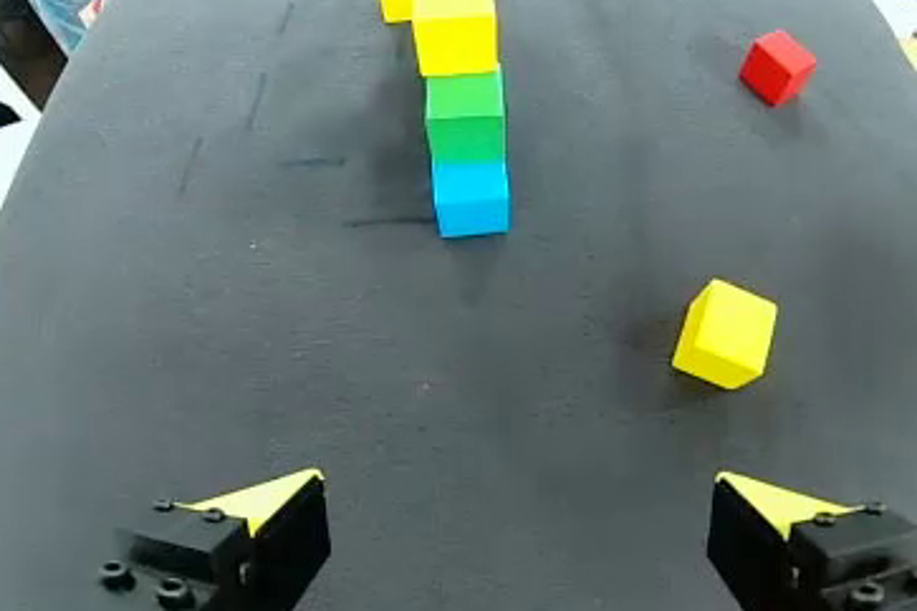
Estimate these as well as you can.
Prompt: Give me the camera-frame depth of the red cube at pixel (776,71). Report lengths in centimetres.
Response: ~25.8cm.

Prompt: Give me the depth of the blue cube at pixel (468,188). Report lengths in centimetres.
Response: ~21.3cm.

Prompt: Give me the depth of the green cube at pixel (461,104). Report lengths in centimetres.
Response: ~19.2cm.

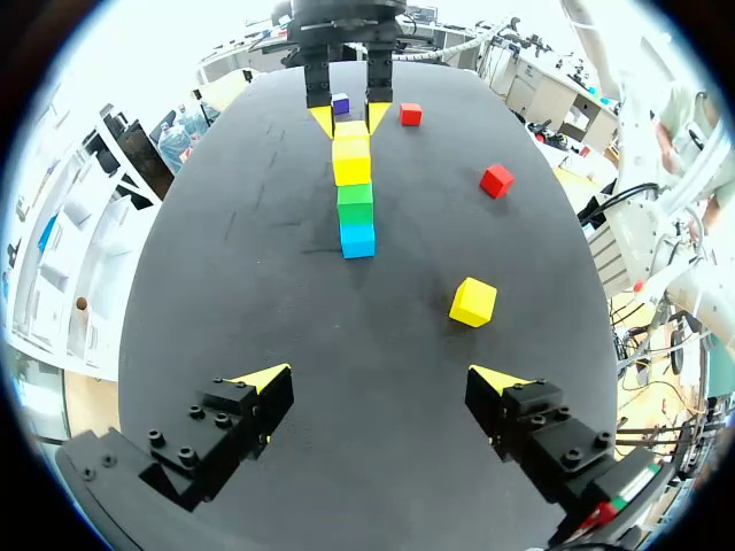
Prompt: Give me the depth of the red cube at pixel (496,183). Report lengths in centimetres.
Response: ~25.8cm.

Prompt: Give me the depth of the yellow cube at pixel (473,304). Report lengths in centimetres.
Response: ~19.2cm.

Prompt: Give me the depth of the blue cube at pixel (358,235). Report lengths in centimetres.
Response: ~21.3cm.

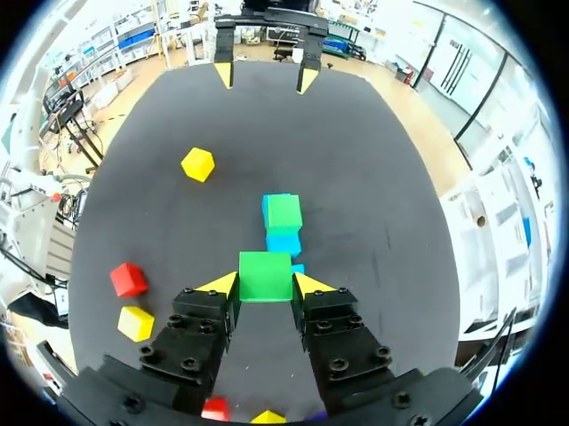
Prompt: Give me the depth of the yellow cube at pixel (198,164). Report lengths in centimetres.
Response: ~21.9cm.

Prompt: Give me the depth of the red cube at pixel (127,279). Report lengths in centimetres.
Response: ~14.6cm.

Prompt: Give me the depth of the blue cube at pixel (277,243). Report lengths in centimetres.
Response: ~18.1cm.

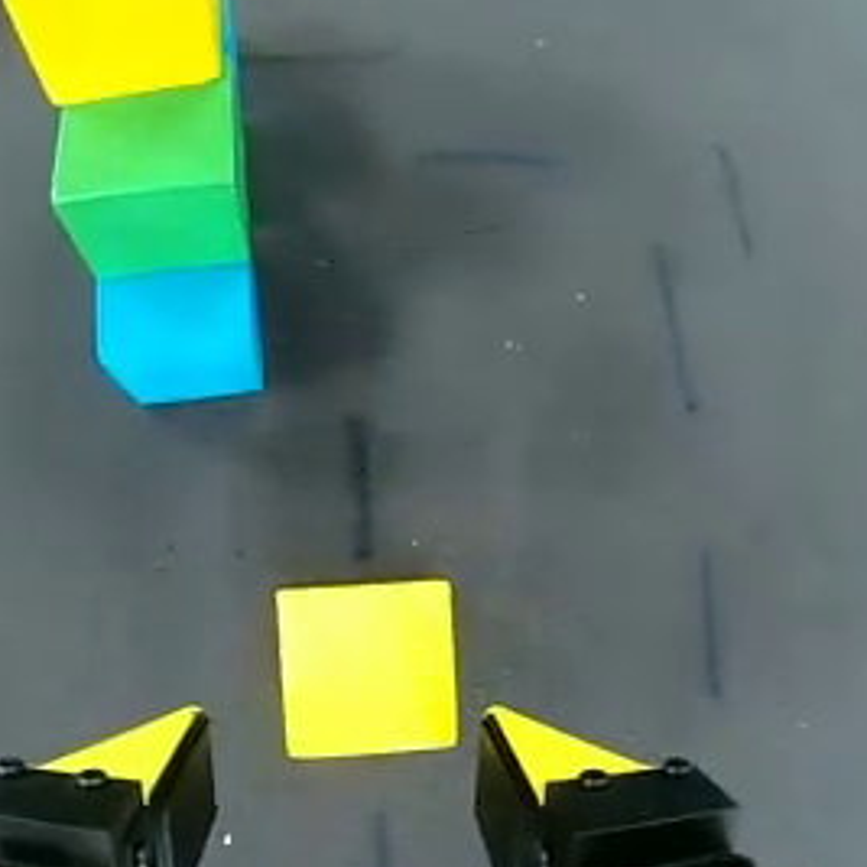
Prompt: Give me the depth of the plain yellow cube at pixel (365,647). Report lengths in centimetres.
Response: ~11.4cm.

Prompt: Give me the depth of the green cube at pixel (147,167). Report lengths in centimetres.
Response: ~9.8cm.

